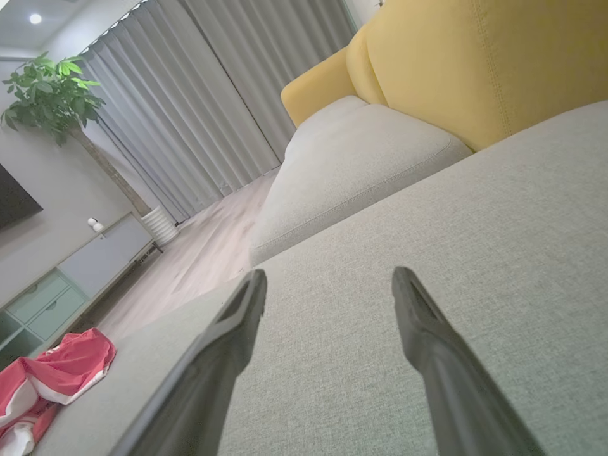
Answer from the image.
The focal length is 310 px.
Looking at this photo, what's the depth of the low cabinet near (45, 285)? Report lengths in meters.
2.111m
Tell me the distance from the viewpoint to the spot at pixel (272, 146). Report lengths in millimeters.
3970mm
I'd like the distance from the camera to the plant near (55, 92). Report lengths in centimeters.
297.6cm
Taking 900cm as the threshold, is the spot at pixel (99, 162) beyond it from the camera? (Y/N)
N
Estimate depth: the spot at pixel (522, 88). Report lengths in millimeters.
512mm
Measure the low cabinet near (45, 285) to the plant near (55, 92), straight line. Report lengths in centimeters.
190.2cm
